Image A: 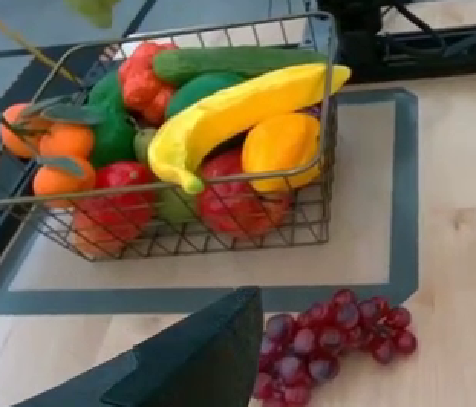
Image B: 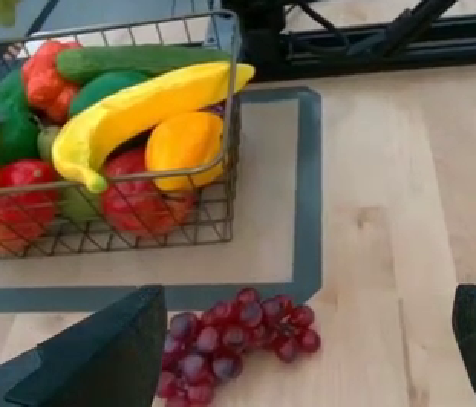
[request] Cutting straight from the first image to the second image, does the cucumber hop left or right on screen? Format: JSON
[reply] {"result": "left"}
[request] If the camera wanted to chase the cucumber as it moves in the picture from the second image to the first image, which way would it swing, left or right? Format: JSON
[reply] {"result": "right"}
